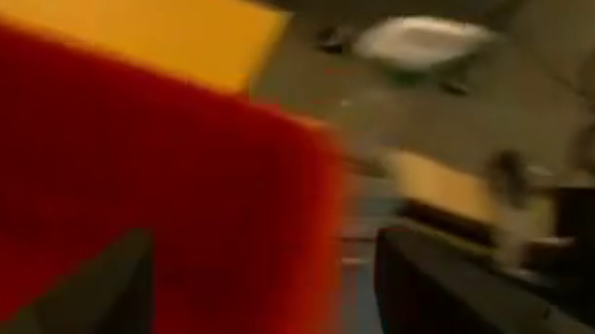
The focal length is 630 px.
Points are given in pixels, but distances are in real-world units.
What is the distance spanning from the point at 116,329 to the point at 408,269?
43 millimetres

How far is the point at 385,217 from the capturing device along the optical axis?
0.647 metres

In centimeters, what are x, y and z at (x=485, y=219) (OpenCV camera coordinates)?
(21.6, 6.0, 75.9)

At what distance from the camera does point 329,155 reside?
356mm

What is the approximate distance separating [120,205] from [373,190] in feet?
0.917

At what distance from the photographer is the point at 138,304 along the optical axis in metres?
0.083

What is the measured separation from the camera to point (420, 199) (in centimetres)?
75.4

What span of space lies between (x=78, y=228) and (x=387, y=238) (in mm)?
382

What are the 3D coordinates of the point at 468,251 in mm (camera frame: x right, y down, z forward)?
(189, 95, 734)

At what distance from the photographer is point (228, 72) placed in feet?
2.620

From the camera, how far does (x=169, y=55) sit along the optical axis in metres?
0.790

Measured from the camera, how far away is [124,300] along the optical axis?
77mm

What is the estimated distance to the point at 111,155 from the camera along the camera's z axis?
403mm

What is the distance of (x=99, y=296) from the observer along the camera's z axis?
0.248ft

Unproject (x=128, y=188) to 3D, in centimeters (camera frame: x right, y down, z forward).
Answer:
(-11.6, 1.5, 41.8)

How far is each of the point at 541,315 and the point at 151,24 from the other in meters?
0.815
